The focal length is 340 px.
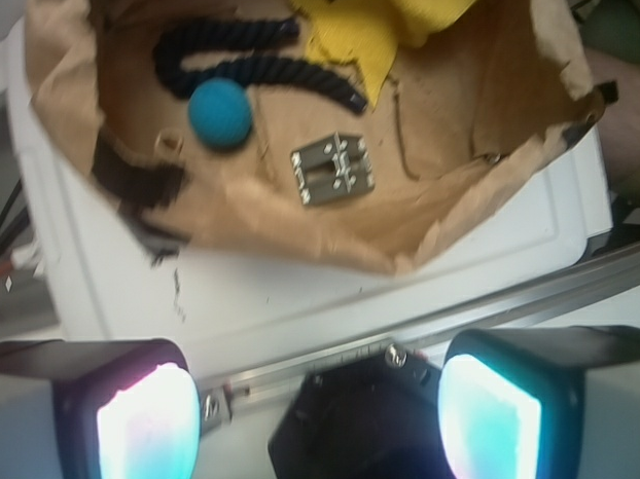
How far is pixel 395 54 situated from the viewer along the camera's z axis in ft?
0.778

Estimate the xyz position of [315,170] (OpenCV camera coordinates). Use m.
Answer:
(-0.003, -0.047, 0.233)

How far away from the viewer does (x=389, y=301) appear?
258mm

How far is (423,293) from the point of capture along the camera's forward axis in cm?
26.1

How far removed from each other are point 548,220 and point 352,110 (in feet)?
0.603

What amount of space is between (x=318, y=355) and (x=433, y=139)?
17.8cm

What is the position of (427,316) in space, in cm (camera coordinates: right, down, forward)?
(8.3, 5.9, 26.2)

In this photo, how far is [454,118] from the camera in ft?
0.793

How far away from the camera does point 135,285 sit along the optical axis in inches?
9.44

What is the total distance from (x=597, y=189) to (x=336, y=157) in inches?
9.07

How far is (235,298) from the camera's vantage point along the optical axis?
0.247 m

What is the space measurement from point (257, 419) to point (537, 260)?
10.04 inches

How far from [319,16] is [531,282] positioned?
26.0cm

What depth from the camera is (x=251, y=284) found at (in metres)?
0.248

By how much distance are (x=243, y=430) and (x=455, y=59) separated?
1.028ft

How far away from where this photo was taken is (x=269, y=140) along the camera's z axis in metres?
0.237

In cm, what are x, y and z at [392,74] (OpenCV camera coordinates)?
(5.2, -11.9, 24.3)

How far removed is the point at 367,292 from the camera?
0.256 metres
